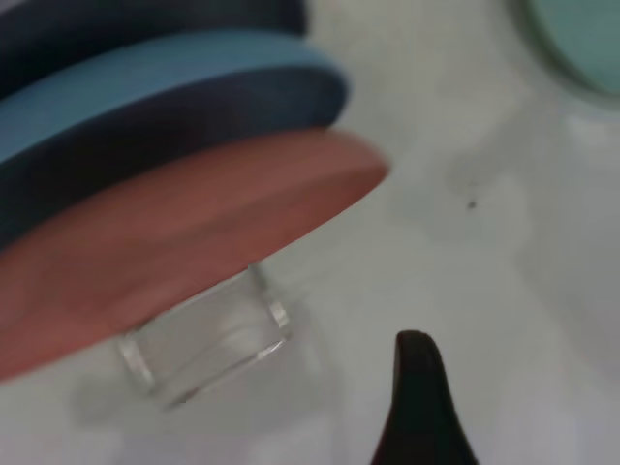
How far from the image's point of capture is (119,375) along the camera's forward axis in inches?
13.67

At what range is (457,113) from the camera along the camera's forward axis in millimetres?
415

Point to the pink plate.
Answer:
[175,243]

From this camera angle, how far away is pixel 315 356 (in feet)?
1.232

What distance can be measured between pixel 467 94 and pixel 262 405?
0.252 metres

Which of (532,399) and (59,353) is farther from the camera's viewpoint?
(532,399)

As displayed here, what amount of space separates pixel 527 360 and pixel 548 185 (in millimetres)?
125

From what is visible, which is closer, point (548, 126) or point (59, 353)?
point (59, 353)

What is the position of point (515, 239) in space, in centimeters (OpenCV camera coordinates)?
(13.9, 0.0, 41.6)

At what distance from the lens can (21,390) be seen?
334mm

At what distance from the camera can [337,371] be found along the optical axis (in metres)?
0.378

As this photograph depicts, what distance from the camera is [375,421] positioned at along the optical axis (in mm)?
381

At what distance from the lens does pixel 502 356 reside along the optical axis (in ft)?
1.329

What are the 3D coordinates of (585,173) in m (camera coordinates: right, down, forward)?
(0.195, -0.048, 0.434)

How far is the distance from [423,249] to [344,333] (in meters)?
0.079

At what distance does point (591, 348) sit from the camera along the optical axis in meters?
0.421

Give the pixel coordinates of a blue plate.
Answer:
[185, 97]

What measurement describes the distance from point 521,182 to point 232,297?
0.714 ft
